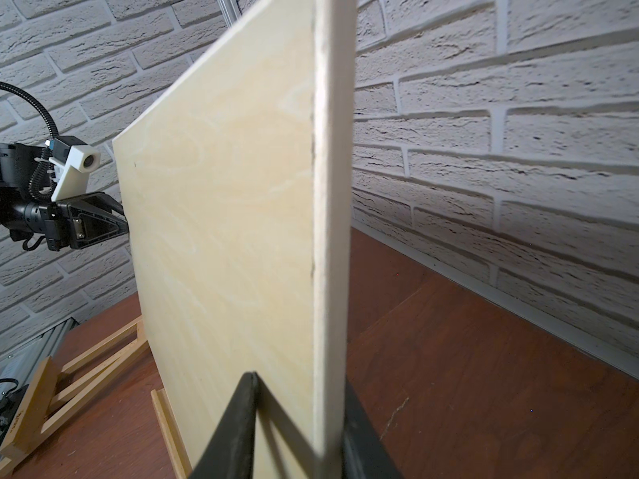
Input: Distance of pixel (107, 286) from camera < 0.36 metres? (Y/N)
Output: N
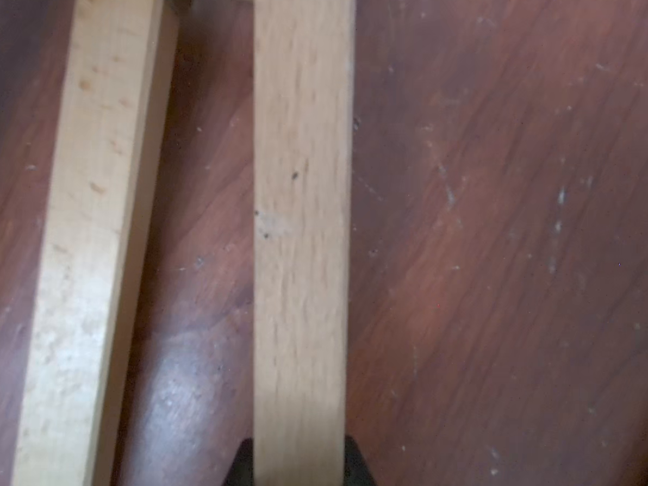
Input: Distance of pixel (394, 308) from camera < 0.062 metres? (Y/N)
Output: N
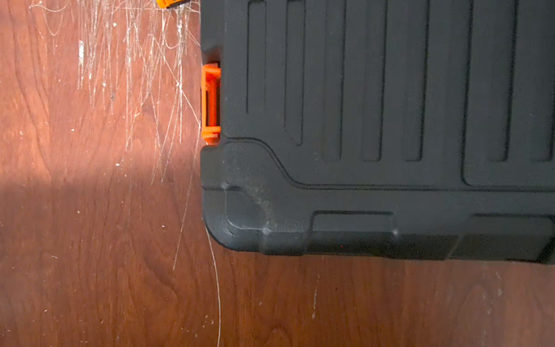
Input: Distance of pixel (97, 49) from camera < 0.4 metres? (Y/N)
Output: Y
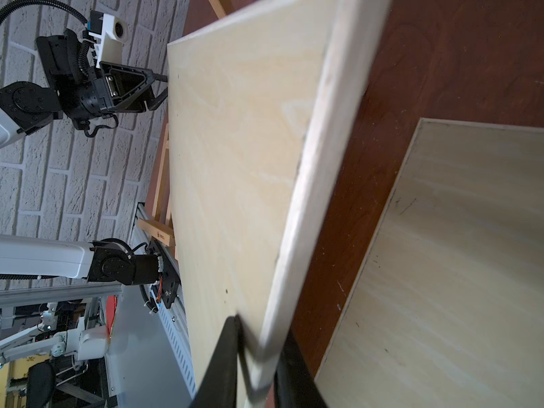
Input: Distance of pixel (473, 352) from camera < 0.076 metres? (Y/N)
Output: N
